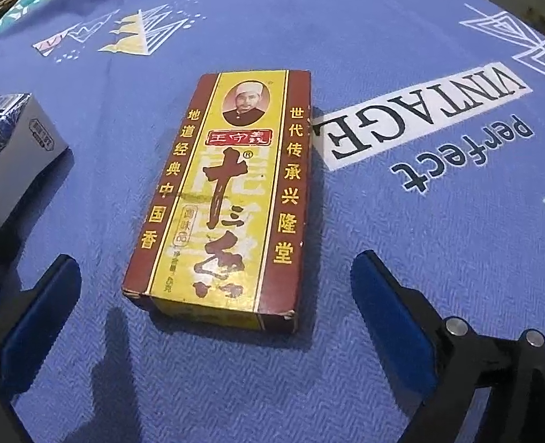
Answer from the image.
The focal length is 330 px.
Depth estimate for the spot at pixel (x=29, y=79), please. In cm, please.
Answer:
25.8
Depth estimate for the spot at pixel (x=331, y=358), please. In cm, please.
Answer:
11.0
Depth estimate for the spot at pixel (x=250, y=136), please. In cm, please.
Answer:
13.2
